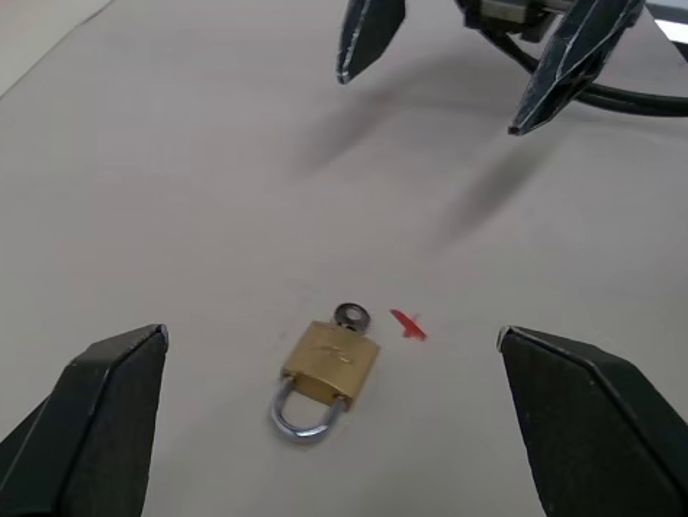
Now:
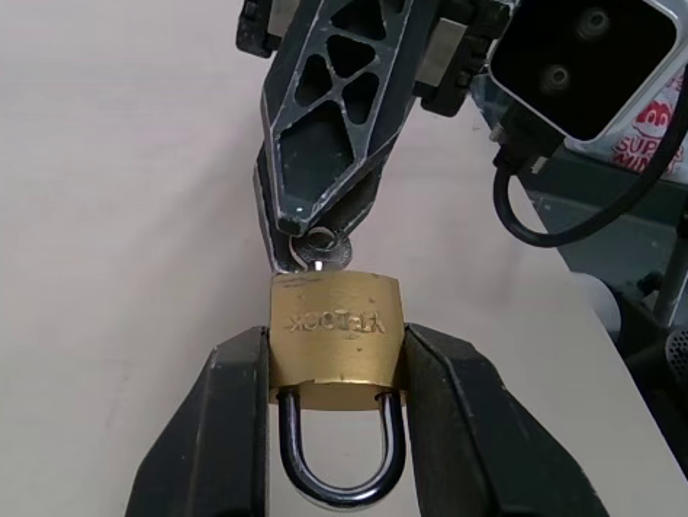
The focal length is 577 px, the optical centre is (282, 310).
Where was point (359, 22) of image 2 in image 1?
moved
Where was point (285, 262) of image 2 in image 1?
moved
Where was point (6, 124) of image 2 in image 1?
[231, 78]
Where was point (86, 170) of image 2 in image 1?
[298, 120]
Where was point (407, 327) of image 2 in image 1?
on the gripper
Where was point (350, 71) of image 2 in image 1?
moved
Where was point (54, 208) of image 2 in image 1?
[264, 145]
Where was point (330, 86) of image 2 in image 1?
moved
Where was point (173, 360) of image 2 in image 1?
[364, 288]
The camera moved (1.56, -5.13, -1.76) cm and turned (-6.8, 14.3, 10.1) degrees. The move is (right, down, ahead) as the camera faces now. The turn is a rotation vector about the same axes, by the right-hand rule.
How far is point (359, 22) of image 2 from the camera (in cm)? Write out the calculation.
Match in image 1: it moved, so can't triangulate
Depth by eye ~ 11.2 cm
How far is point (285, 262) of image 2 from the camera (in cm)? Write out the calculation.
Match in image 1: it moved, so can't triangulate
Depth by eye ~ 10.5 cm
